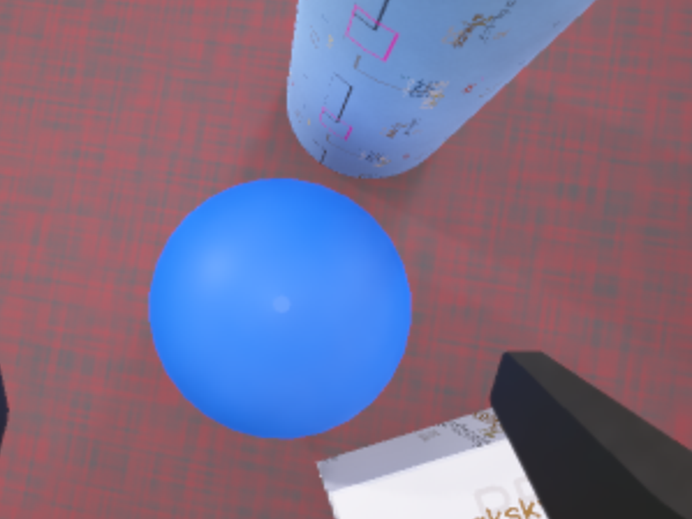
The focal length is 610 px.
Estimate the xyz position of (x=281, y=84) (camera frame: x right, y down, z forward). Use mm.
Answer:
(-23, -58, 207)

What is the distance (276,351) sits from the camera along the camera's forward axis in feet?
0.433

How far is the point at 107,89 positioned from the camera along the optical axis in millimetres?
198

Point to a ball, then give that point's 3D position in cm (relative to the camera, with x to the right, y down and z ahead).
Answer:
(281, 309), at (-1.5, 1.1, 13.1)

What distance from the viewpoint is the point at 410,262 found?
8.16 inches

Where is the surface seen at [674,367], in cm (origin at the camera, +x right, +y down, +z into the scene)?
(9.4, 3.3, 21.6)

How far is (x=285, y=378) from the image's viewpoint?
13.4 centimetres

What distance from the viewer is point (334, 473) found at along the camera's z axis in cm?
17.9

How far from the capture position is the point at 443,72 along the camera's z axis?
11.9 centimetres

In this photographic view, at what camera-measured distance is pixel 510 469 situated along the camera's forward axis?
0.556 feet

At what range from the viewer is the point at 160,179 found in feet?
0.648
